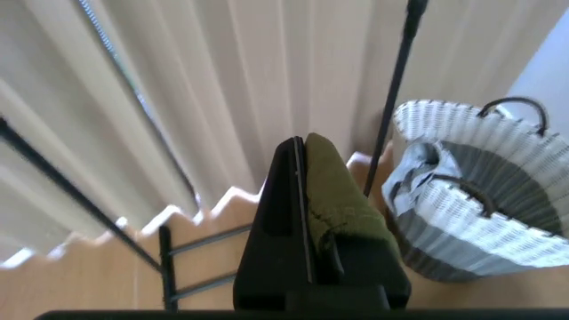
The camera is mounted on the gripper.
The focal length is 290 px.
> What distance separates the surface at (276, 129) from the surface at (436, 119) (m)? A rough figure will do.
~0.49 m
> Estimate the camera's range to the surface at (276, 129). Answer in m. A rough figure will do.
~0.96 m
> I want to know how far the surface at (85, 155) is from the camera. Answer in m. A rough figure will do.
~0.79 m
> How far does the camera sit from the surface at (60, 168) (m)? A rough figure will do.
~0.88 m
